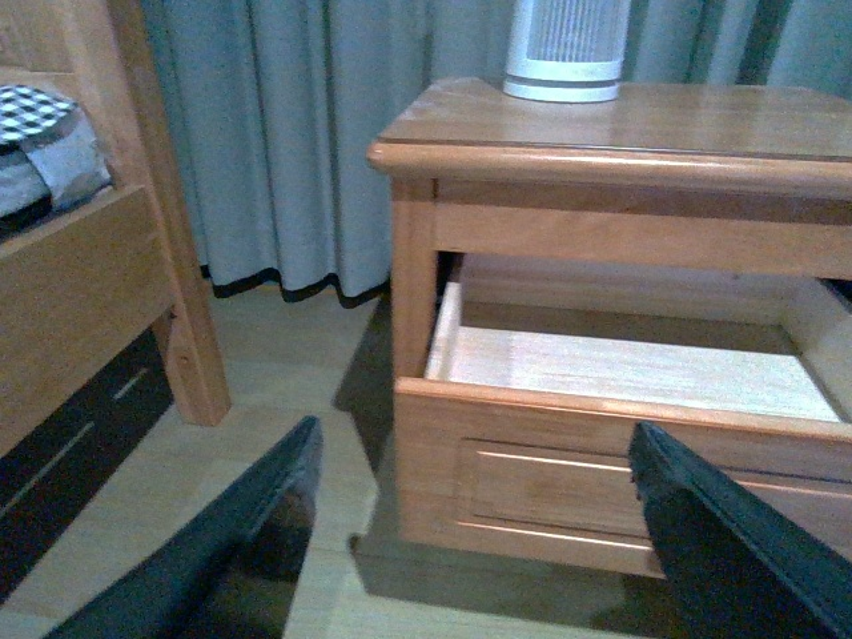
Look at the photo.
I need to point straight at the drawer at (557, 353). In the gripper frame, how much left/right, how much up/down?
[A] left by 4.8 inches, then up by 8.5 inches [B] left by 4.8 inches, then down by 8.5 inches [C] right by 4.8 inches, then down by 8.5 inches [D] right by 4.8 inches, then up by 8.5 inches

C

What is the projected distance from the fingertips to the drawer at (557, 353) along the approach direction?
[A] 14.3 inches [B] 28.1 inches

A

